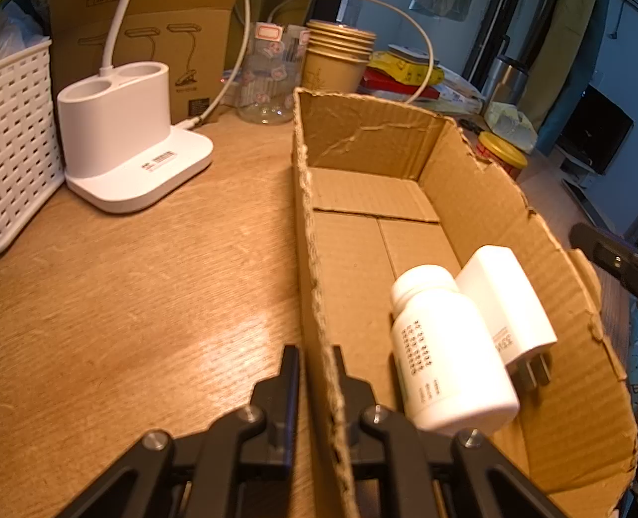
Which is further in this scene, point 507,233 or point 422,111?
point 422,111

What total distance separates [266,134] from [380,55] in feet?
1.02

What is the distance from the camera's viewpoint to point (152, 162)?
0.19 meters

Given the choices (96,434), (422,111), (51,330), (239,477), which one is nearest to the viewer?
(239,477)

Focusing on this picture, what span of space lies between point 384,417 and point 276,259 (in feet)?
0.36

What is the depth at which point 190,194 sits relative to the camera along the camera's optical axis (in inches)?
7.47

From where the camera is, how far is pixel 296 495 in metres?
0.09

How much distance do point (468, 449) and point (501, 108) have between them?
63.6 cm

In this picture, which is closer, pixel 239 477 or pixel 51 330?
pixel 239 477

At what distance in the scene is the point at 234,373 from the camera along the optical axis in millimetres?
119

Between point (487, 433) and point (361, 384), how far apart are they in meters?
0.06

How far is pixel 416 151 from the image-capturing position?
0.23m

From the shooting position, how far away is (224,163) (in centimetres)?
22.3

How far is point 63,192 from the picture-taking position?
0.538 ft

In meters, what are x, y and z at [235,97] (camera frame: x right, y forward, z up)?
(-0.085, 0.282, 0.172)

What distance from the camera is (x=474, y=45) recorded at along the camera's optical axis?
0.86 metres

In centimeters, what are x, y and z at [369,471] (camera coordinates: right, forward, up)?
(1.4, 6.3, -5.3)

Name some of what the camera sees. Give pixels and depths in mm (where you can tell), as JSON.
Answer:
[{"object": "glass jar", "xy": [270, 78]}, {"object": "white plug adapter", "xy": [509, 307], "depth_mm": 116}, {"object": "white pill bottle", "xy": [449, 356], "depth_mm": 98}, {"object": "open cardboard box", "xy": [484, 207], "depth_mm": 177}]
